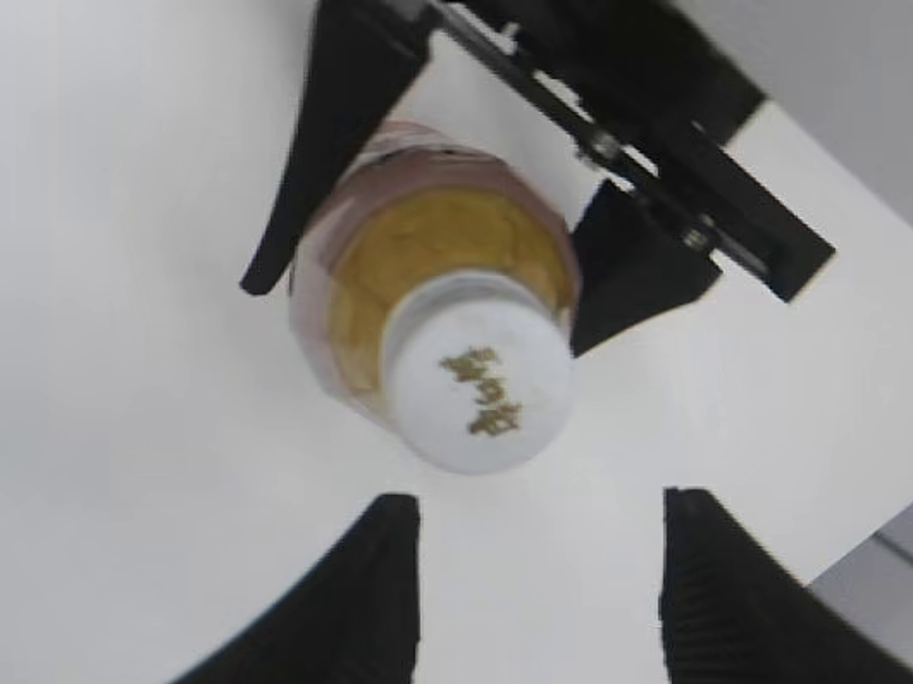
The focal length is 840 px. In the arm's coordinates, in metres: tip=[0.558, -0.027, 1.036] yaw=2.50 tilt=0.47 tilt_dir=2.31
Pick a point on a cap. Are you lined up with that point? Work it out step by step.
Cap: pixel (478, 388)
Spot straight below the gripper: (452, 439)
Offset right in the image ≈ 0.006 m
Offset up in the image ≈ 0.009 m
Image right, in the arm's axes = (cos(yaw), sin(yaw)) = (cos(2.50), sin(2.50)) = (-0.801, 0.598)
Image up, in the arm's axes = (-sin(yaw), cos(yaw)) = (-0.598, -0.801)
Move = offset right × image right + offset up × image up = 0.006 × (-0.801, 0.598) + 0.009 × (-0.598, -0.801) = (-0.010, -0.004) m
New position = tip + move = (0.558, -0.027) + (-0.010, -0.004) = (0.548, -0.031) m
Length of the move = √((-0.010)² + (-0.004)²) = 0.011 m
Lined up (within 0.02 m)? 0.011 < 0.02, so yes
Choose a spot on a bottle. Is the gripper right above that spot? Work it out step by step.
Bottle: pixel (372, 261)
Spot straight below the gripper: (452, 439)
Offset right in the image ≈ 0.004 m
Offset up in the image ≈ 0.014 m
Image right, in the arm's axes = (cos(yaw), sin(yaw)) = (cos(2.50), sin(2.50)) = (-0.801, 0.598)
Image up, in the arm's axes = (-sin(yaw), cos(yaw)) = (-0.598, -0.801)
Move = offset right × image right + offset up × image up = 0.004 × (-0.801, 0.598) + 0.014 × (-0.598, -0.801) = (-0.012, -0.009) m
New position = tip + move = (0.558, -0.027) + (-0.012, -0.009) = (0.546, -0.036) m
Length of the move = √((-0.012)² + (-0.009)²) = 0.015 m
Lined up (within 0.02 m)? 0.015 < 0.02, so yes
